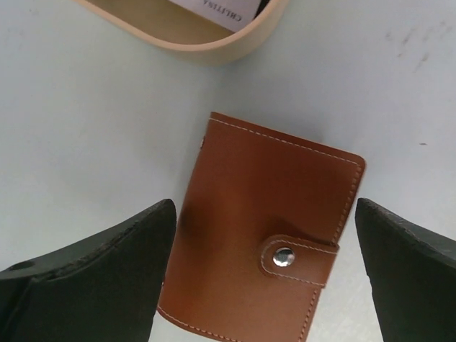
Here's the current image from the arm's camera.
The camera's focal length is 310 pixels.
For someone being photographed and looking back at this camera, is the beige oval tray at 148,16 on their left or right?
right
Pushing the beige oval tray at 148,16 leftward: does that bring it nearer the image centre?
no
